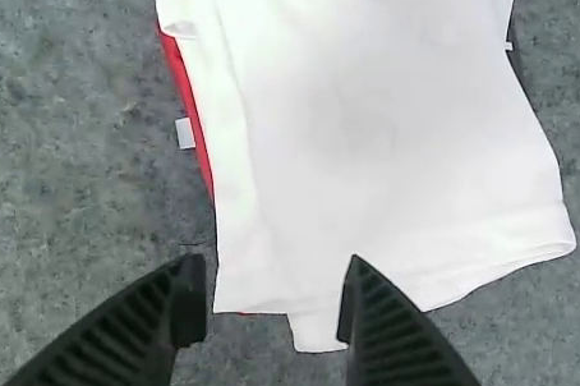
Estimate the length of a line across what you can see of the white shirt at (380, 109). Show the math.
True size ≈ 13.3 cm
Opposite edges: (205, 138), (521, 87)
Size in pixels = √((521 - 205)² + (138 - 87)²) = 320 px
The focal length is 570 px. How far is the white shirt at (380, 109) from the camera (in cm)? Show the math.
Depth = focal length × true size / size in pixels = 570 × 13.3 / 320 = 23.7 cm
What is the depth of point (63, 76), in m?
0.277
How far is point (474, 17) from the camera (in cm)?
22.9
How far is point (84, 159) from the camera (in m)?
0.279
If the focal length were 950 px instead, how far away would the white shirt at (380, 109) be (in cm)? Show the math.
Depth = focal length × true size / size in pixels = 950 × 13.3 / 320 = 39.5 cm
